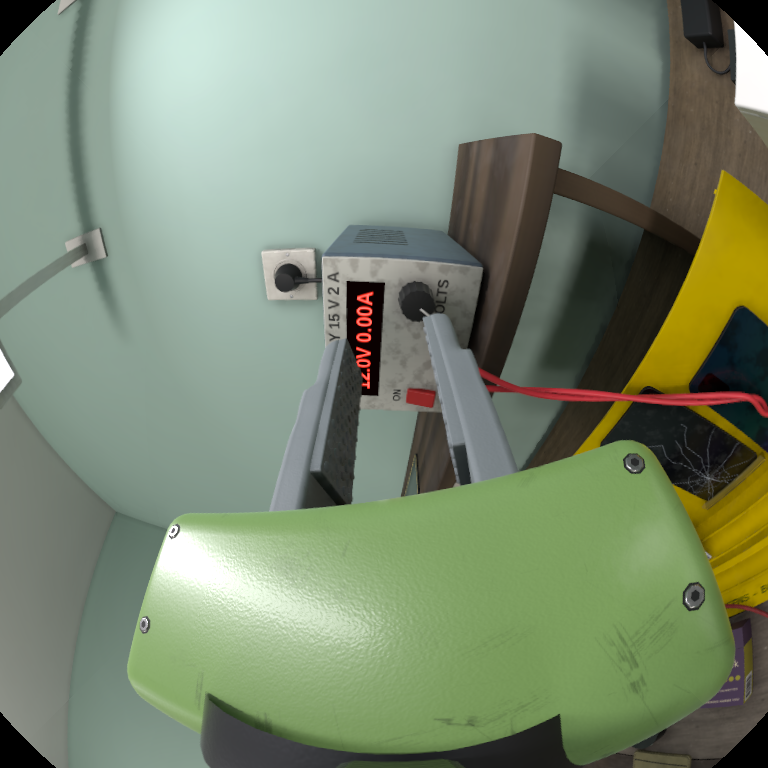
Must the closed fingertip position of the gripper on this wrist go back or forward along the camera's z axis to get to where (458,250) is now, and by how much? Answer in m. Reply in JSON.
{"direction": "forward", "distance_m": 0.059}

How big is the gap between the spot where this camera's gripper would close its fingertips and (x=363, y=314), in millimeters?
56

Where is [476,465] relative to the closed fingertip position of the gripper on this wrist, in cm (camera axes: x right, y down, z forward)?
(1.7, 4.1, -8.2)

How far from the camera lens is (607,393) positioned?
0.160m

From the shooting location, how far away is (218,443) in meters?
0.592

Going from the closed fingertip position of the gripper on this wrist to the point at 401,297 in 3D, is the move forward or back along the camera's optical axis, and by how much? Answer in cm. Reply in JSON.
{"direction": "forward", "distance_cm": 3.2}

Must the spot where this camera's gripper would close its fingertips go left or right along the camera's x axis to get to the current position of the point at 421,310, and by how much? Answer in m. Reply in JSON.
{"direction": "right", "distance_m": 0.019}

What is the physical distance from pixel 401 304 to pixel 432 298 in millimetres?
19

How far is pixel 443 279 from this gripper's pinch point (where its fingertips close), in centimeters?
6.4

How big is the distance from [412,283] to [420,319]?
0.075 feet

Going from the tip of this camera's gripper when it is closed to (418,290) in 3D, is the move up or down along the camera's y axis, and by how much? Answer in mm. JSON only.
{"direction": "up", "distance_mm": 30}

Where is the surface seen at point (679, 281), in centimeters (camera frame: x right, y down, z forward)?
(33.6, -11.7, 21.5)

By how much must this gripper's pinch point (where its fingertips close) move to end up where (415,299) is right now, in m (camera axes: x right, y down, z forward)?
(0.015, -0.025, 0.027)

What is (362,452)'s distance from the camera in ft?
1.949

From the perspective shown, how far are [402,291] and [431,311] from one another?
2.2 centimetres

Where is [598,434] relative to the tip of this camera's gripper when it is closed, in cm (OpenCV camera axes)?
(16.3, 6.3, 4.9)

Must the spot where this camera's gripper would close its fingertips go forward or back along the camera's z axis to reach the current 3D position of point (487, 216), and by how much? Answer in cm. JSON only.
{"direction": "forward", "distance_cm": 3.0}

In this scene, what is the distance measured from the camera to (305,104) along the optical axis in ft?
0.706

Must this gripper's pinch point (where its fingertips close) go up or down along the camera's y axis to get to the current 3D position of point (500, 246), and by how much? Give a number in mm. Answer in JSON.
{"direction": "up", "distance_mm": 57}

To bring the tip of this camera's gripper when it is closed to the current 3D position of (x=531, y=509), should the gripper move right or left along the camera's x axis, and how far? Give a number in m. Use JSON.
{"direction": "right", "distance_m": 0.019}
